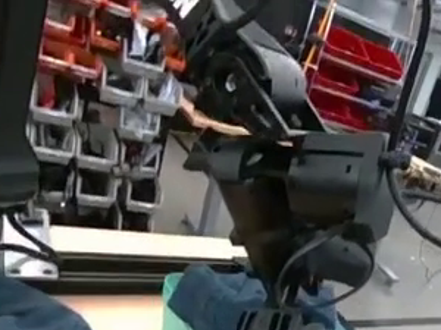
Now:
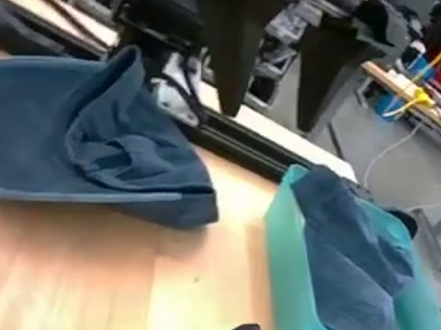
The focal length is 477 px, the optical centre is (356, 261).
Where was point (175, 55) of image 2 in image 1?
[5, 220]
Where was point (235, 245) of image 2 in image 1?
out of view
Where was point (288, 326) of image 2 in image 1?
out of view
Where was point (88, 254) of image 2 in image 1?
out of view
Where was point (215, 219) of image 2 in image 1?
out of view
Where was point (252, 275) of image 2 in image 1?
out of view
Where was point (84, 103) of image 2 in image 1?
out of view
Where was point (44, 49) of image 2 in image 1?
out of view
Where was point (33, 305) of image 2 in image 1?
out of view
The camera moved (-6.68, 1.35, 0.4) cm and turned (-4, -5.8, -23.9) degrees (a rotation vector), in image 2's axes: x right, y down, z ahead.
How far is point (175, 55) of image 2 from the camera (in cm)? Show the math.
In image 1: (5, 220)
Lens distortion: too large to triangulate
Depth by eye ≈ 52.2 cm
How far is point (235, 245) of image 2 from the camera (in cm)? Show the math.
In image 1: out of view, so can't triangulate
Depth by eye ≈ 49.2 cm
